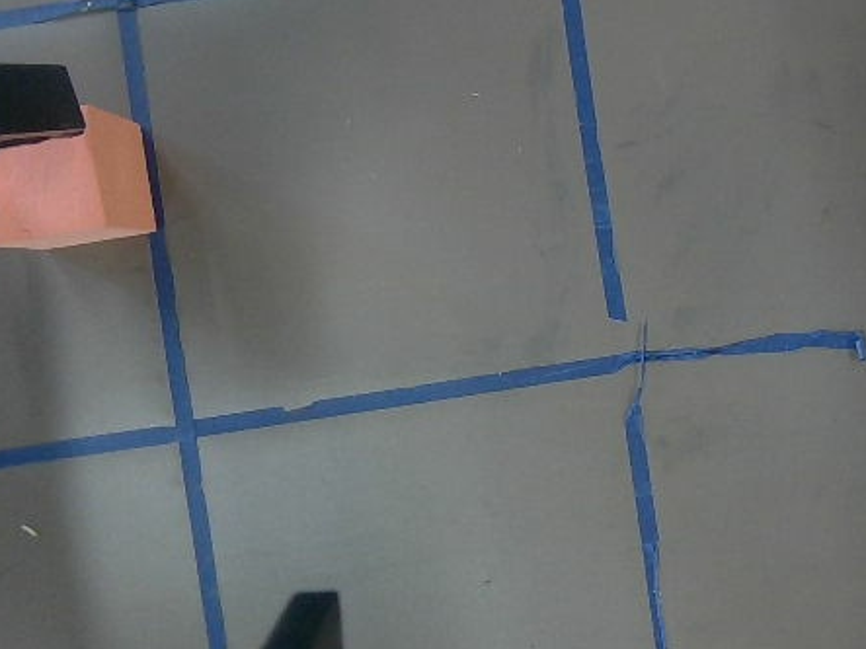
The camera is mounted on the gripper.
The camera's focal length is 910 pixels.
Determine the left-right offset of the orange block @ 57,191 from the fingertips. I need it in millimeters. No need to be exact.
249 mm to the left
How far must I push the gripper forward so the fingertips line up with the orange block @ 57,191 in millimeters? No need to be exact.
281 mm
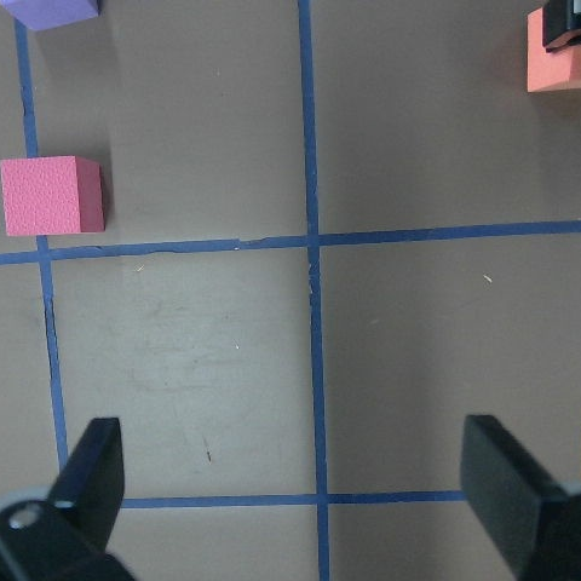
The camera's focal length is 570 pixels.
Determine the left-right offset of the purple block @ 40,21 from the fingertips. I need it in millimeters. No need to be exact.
192 mm to the left
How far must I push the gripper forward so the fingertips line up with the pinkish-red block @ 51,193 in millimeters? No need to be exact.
296 mm
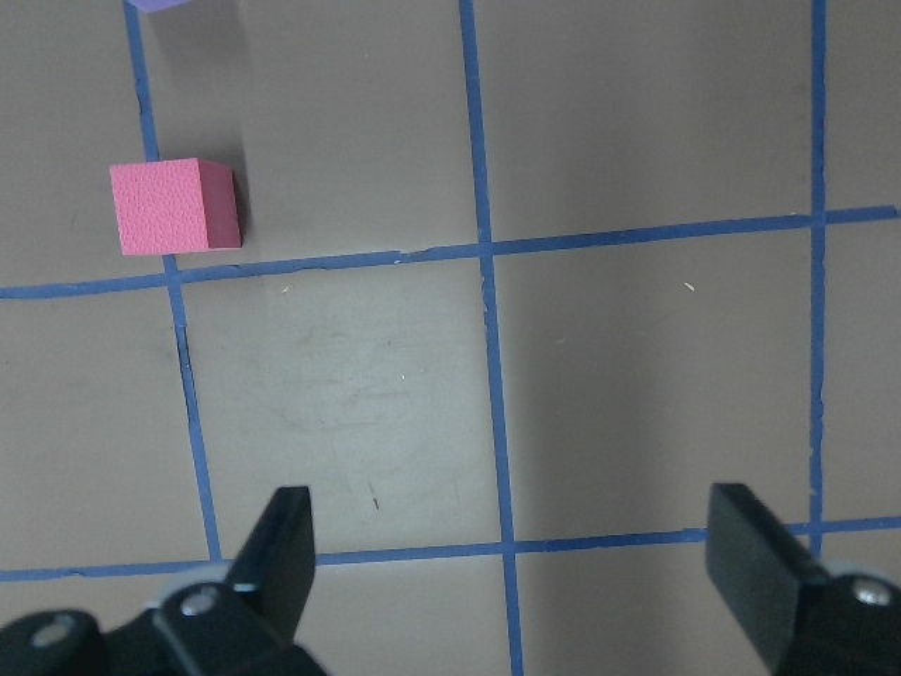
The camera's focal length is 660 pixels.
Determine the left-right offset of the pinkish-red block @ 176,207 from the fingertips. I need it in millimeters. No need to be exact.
208 mm to the left
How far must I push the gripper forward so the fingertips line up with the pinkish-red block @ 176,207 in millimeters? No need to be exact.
293 mm
